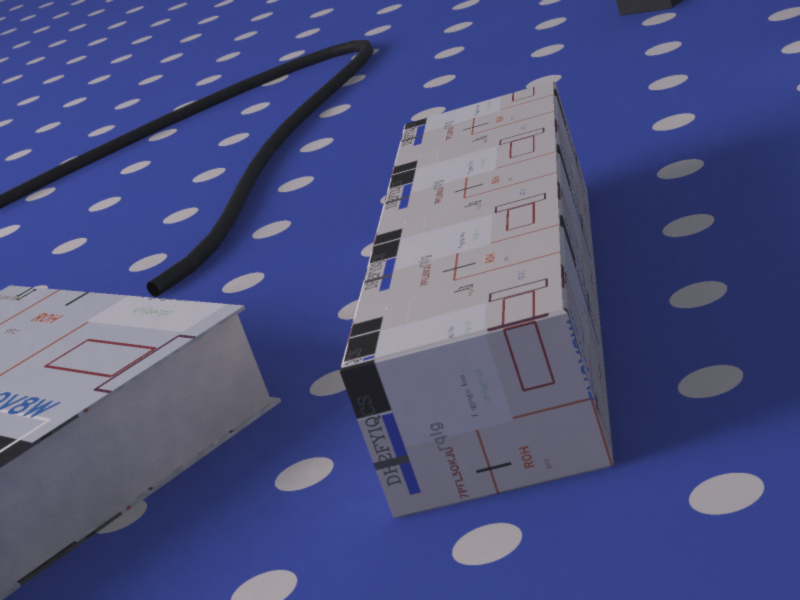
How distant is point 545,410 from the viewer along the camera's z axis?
1.087 ft

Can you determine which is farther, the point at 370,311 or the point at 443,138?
the point at 443,138

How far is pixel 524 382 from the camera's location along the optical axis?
0.329 meters

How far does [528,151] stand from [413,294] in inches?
3.46

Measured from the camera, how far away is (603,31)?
2.254 ft

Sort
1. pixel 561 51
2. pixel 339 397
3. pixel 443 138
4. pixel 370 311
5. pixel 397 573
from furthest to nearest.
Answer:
1. pixel 561 51
2. pixel 443 138
3. pixel 339 397
4. pixel 370 311
5. pixel 397 573

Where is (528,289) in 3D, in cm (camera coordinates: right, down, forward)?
(2.8, -0.2, 33.8)

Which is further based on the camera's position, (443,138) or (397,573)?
(443,138)

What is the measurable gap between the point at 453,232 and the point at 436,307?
0.151ft

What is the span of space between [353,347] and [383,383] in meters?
0.013

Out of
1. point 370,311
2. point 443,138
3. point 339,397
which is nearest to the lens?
point 370,311

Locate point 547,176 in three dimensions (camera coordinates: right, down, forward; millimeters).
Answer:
(38, -32, 404)

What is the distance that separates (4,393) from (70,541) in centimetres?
5.0

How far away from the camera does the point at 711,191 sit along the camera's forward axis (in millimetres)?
467

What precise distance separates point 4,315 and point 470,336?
0.202 meters

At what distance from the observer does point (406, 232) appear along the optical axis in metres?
0.399

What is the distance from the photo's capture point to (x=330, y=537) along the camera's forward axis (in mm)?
347

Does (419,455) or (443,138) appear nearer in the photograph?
(419,455)

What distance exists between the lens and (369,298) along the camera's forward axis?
364 millimetres

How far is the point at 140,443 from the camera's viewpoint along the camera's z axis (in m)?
0.396

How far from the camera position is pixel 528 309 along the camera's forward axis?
0.328 m

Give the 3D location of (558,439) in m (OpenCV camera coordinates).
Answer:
(0.034, 0.030, 0.334)

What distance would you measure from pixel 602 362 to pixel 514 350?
0.189 feet
